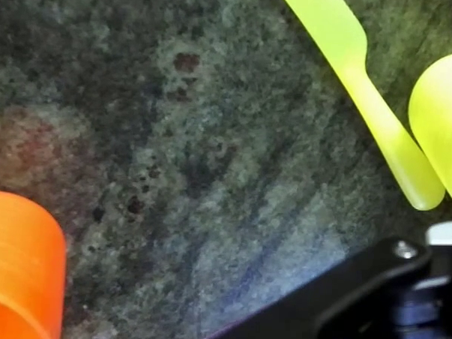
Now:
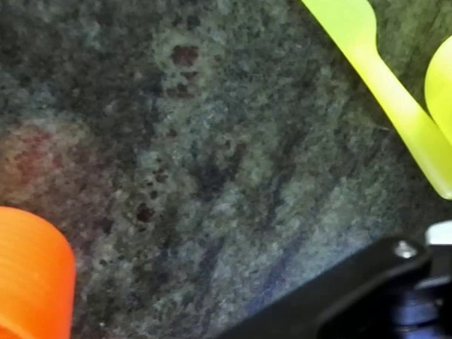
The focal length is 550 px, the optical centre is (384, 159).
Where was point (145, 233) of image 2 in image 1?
[133, 224]
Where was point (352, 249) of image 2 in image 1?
[330, 250]
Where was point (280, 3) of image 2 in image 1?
[280, 21]
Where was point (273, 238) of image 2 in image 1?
[254, 236]
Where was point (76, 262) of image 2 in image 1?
[66, 247]
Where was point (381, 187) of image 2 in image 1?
[358, 195]
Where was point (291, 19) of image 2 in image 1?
[288, 36]
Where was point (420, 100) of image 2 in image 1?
[402, 117]
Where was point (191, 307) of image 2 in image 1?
[171, 295]
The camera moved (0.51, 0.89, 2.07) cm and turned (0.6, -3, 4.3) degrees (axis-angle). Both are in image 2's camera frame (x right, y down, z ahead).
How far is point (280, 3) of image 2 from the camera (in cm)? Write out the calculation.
In image 1: (280, 21)
Lens distortion: small
Without the rotation = (280, 21) rotated by (-0.6, 3, -4.3) degrees = (300, 35)
Parallax in y = 35 - 3 = 32 px
Pixels from centre = 35 - 159 = -124 px
Depth = (focal length · move down - pixels from centre · move ahead) / parallax = (550 · 0.89 - (-124) · 2.07) / 32 = (489.5 - (-256.68)) / 32 = 746.18 / 32 = 23.3 cm
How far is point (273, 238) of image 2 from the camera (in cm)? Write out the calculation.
In image 1: (254, 236)
Lens distortion: small
Without the rotation = (254, 236) rotated by (-0.6, 3, -4.3) degrees = (290, 249)
Parallax in x = 290 - 273 = 17 px
Pixels from centre = 290 - 384 = -94 px
Depth = (focal length · move right - pixels from centre · move ahead) / parallax = (550 · 0.51 - (-94) · 2.07) / 17 = (280.5 - (-194.58)) / 17 = 475.08 / 17 = 27.9 cm
